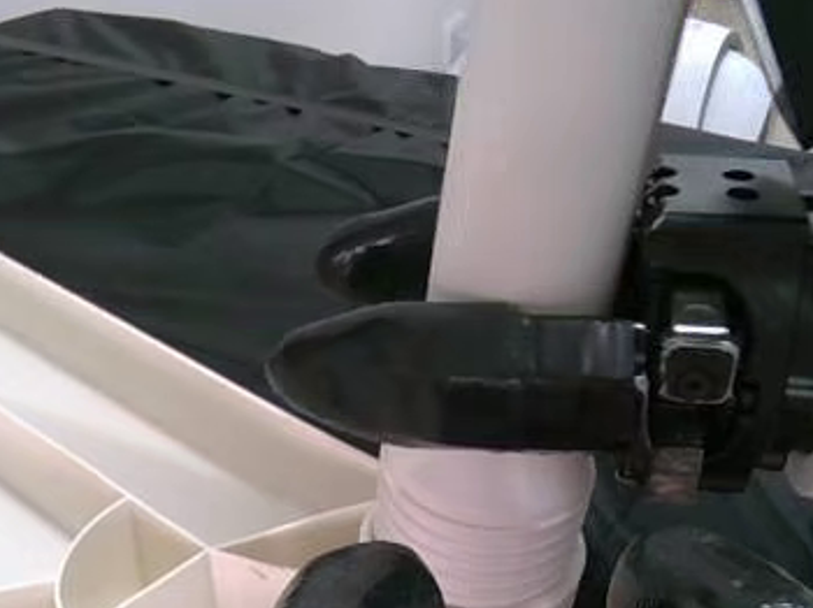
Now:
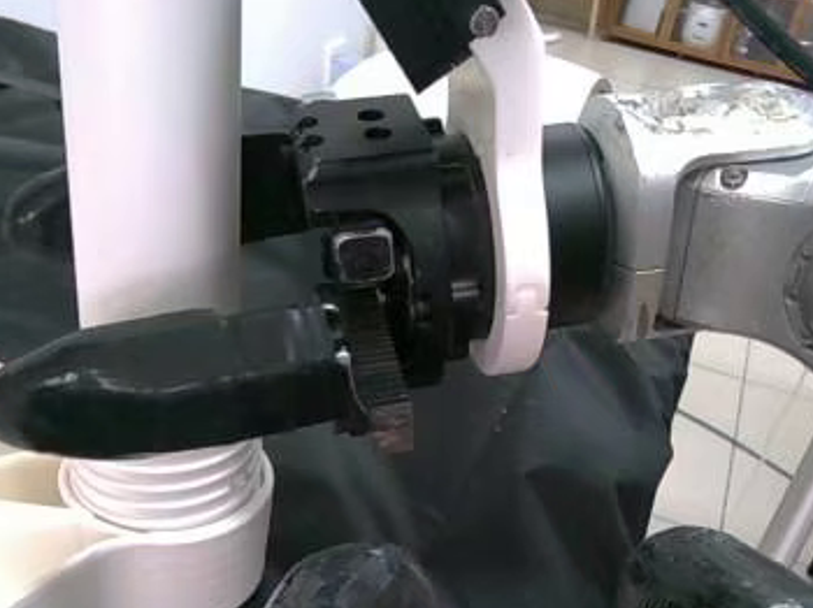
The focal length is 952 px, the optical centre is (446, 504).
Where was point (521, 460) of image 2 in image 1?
hidden
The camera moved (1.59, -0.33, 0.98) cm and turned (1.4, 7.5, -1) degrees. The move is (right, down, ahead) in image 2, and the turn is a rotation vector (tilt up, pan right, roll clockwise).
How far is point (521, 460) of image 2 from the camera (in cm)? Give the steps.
In image 1: hidden, so can't triangulate
Depth by eye ~ 33.4 cm
